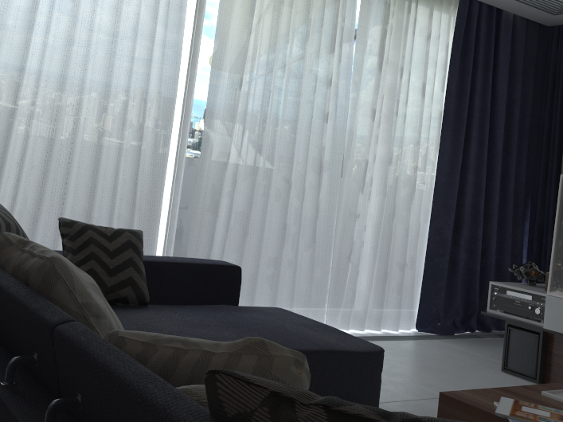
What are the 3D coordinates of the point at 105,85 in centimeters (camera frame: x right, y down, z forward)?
(-97, -69, 379)

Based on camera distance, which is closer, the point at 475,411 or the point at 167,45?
the point at 475,411

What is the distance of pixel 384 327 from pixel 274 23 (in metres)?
2.32

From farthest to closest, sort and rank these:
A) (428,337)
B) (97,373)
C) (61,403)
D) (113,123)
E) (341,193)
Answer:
(428,337), (341,193), (113,123), (61,403), (97,373)

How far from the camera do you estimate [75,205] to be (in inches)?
151

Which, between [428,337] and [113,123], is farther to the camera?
[428,337]

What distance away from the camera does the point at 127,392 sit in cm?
113

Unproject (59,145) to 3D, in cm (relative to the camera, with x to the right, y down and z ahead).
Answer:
(-120, -35, 373)

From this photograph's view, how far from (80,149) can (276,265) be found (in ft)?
4.82

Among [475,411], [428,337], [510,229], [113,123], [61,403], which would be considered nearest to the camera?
[61,403]

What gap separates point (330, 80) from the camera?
4.64 m

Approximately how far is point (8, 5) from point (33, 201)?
1035 mm

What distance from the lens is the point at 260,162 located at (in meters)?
4.46

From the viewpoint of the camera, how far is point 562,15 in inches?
220

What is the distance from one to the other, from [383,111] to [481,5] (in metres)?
1.31

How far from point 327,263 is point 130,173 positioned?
1550 millimetres

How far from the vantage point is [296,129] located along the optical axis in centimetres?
452

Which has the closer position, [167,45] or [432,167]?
[167,45]

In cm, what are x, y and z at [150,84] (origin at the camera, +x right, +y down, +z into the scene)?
(-77, -73, 401)

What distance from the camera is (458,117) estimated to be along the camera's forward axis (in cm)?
544

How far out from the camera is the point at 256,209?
14.7 ft

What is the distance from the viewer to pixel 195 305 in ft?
11.6

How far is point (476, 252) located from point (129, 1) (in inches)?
130
